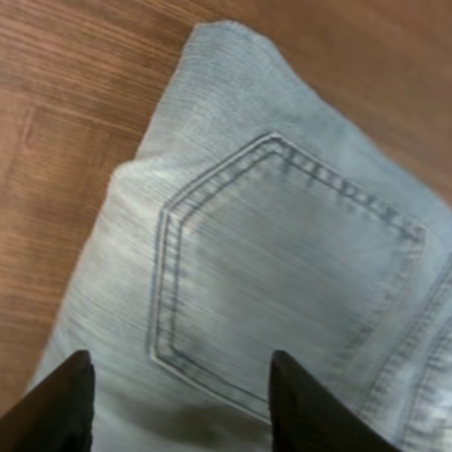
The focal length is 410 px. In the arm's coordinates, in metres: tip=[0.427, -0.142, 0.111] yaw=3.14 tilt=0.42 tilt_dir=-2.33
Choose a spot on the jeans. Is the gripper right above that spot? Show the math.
Jeans: at (275, 245)
Going straight down, the gripper lands at: (116, 258)
Offset right in the picture ≈ 0.091 m
Offset up in the picture ≈ 0.001 m
Picture right, in the arm's axes = (cos(yaw), sin(yaw)) = (cos(3.14), sin(3.14)) = (-1.000, 0.002)
Picture up, in the arm's axes = (-sin(yaw), cos(yaw)) = (-0.002, -1.000)
Move = offset right × picture right + offset up × picture up = 0.091 × (-1.000, 0.002) + 0.001 × (-0.002, -1.000) = (-0.091, -0.001) m
Goal = tip + move = (0.427, -0.142) + (-0.091, -0.001) = (0.336, -0.143) m
Distance to move = √((-0.091)² + (-0.001)²) = 0.091 m
Lined up (within 0.02 m)? 0.091 ≥ 0.02, so no
